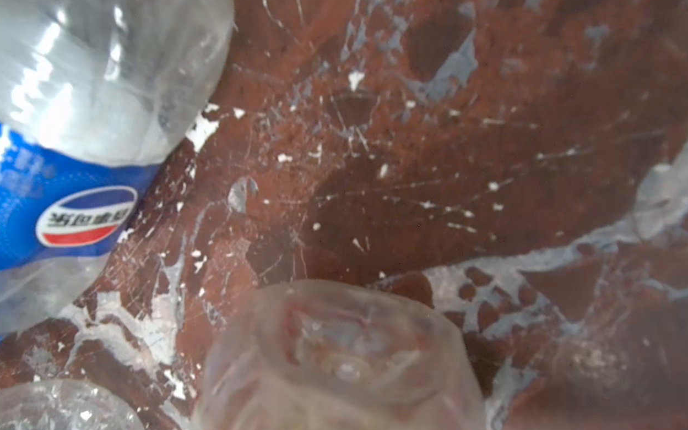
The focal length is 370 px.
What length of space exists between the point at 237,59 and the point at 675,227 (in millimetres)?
125

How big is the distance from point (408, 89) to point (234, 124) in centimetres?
5.3

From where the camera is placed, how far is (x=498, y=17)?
10.1 cm

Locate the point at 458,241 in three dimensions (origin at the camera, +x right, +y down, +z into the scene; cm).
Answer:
(3.2, 0.8, 10.8)

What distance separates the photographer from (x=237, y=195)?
0.12 metres

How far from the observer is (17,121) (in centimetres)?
7.5

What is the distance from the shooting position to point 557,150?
10.1 cm

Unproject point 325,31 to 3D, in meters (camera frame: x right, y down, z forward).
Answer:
(-0.006, -0.047, 0.111)

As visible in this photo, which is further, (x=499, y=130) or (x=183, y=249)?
(x=183, y=249)

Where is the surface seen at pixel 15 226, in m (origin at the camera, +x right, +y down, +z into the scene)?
(-0.080, 0.003, 0.086)

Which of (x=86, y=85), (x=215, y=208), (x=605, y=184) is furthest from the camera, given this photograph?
(x=215, y=208)

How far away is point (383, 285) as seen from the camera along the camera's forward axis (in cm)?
11.4

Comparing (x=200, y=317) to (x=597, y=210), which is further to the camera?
(x=200, y=317)

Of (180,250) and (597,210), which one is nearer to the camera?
(597,210)

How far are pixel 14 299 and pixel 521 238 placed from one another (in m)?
0.15

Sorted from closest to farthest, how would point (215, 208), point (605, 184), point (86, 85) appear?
point (86, 85)
point (605, 184)
point (215, 208)

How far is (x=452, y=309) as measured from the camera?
0.11 m

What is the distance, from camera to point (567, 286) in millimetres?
103

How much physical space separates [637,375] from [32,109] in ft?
0.51

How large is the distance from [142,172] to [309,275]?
2.19 inches

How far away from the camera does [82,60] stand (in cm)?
7.3

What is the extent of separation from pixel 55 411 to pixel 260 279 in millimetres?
89

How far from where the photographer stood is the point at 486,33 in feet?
0.33
